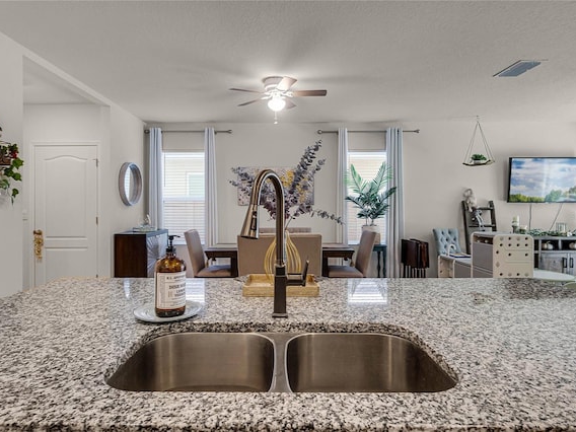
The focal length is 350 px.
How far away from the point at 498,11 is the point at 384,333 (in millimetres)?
2495

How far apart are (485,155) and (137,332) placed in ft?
19.6

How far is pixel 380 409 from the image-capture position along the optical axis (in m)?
0.54

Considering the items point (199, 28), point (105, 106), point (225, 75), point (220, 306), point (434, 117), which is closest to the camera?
point (220, 306)

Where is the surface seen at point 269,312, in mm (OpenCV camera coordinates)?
(-55, 284, 1029)

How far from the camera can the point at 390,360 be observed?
923mm

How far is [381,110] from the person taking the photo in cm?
477

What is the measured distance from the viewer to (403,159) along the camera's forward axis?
556 cm

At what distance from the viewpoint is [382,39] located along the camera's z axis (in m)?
2.75

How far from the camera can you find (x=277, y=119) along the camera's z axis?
524 centimetres

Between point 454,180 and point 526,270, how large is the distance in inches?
126

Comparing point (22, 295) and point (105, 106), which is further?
point (105, 106)

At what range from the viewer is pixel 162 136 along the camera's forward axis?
214 inches

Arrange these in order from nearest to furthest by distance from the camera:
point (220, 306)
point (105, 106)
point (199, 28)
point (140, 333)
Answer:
point (140, 333) < point (220, 306) < point (199, 28) < point (105, 106)

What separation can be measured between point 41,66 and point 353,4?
8.98 feet

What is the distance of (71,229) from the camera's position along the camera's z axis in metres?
4.22

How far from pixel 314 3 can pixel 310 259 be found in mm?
1942

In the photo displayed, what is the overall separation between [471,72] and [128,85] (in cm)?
350

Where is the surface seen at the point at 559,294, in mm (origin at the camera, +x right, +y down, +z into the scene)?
(969, 281, 1272)

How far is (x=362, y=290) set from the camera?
1.33 m

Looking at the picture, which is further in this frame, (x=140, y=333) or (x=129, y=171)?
(x=129, y=171)

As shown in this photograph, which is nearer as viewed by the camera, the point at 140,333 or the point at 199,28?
the point at 140,333

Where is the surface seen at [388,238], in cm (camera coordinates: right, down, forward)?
(153, 35, 534)
